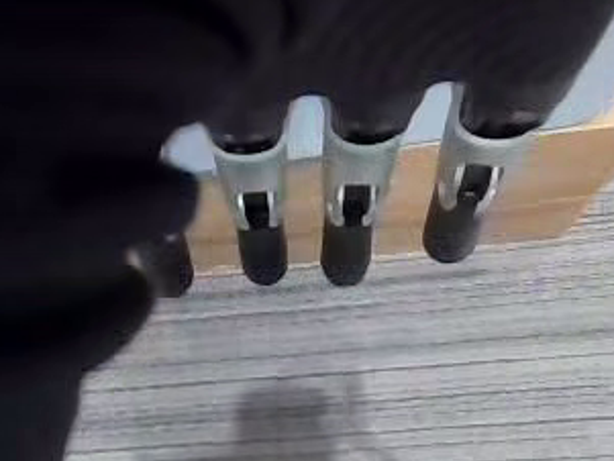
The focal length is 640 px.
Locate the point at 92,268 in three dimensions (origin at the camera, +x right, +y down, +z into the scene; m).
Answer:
(-0.019, 0.003, 0.057)

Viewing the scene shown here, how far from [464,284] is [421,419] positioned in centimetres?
13.2

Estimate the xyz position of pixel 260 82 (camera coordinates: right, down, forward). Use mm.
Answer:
(-6, -18, 88)

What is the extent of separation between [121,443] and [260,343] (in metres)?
0.163

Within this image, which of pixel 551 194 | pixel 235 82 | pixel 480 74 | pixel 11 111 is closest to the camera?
pixel 11 111

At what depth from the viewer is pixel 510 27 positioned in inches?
4.02

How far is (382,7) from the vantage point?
0.091 metres

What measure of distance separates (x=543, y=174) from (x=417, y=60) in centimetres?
44.9

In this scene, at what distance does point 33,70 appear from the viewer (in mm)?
49

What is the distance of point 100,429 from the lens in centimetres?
58.0

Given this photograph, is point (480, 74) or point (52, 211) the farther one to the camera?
point (480, 74)

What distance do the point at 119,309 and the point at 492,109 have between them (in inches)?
3.56

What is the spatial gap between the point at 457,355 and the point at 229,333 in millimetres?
212

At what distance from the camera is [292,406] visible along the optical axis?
58.0 cm

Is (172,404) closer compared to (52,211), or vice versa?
(52,211)

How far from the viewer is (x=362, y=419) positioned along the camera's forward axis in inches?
22.55

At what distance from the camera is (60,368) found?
5.6 centimetres

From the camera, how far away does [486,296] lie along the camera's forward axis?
612 mm

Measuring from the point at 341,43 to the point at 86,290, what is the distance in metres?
0.054

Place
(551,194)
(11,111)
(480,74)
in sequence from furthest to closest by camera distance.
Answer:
(551,194) > (480,74) > (11,111)

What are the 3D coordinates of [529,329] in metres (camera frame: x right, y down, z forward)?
(0.199, 0.091, 0.599)

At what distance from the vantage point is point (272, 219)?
224 millimetres
